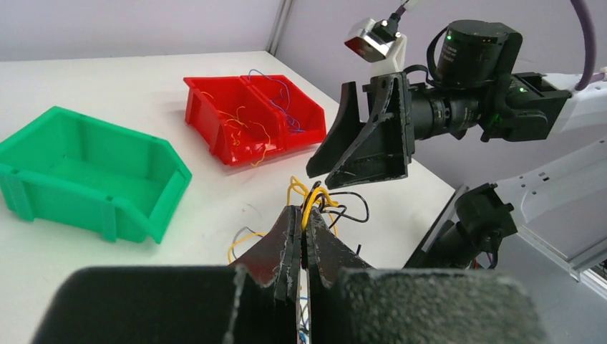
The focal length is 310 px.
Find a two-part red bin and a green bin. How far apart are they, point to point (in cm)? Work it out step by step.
Two-part red bin: at (251, 129), depth ≈ 61.3 cm
Green bin: at (95, 177), depth ≈ 41.9 cm
Offset across the image ≈ 20.2 cm
Depth offset = 61.3 - 41.9 = 19.4 cm
Total distance = √(offset across the image² + depth offset²) = √(20.2² + 19.4²) = 28.0 cm
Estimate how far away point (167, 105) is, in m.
0.603
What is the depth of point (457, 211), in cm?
52.4
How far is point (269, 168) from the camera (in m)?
0.574
